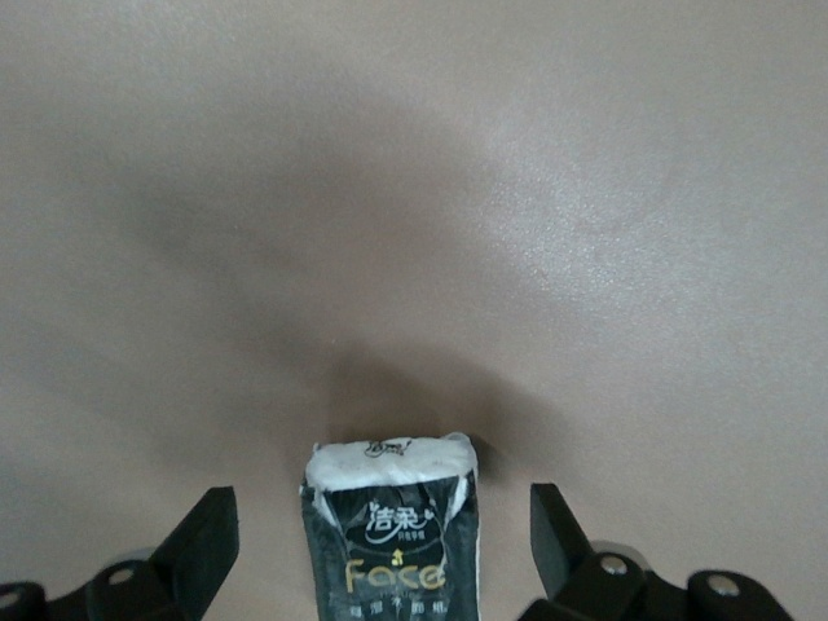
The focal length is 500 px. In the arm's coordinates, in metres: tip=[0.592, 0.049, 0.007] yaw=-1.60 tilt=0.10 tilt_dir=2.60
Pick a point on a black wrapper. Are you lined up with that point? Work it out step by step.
Black wrapper: at (391, 533)
Where the gripper would land: (384, 494)
Error right in the image: about 0.005 m
Error up in the image: about 0.004 m
Image right, in the arm's axes = (cos(yaw), sin(yaw)) = (cos(-1.60), sin(-1.60)) = (-0.029, -1.000)
Image up, in the arm's axes = (-sin(yaw), cos(yaw)) = (1.000, -0.029)
Move = error right * image right + error up * image up = 0.005 * (-0.029, -1.000) + 0.004 * (1.000, -0.029) = (0.004, -0.005) m
Target = tip + move = (0.592, 0.049) + (0.004, -0.005) = (0.596, 0.044) m
Distance to move = sqrt(0.004^2 + (-0.005)^2) = 0.006 m
Lined up (within 0.02 m)? 0.006 < 0.02, so yes
